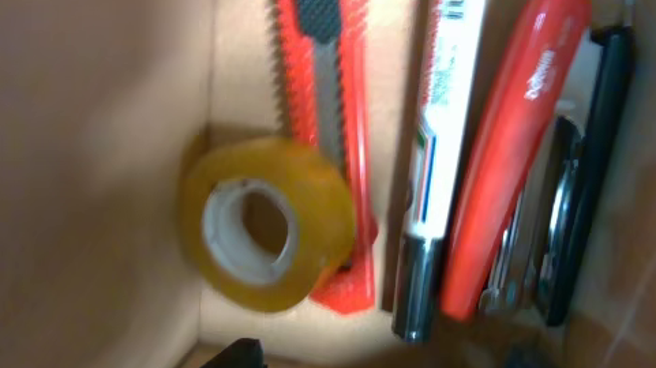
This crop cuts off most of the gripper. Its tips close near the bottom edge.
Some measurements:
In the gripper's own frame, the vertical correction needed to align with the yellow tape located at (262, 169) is 2.3 cm up.
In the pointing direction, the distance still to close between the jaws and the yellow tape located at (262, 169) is 5.5 cm.
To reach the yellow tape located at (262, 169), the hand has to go left.
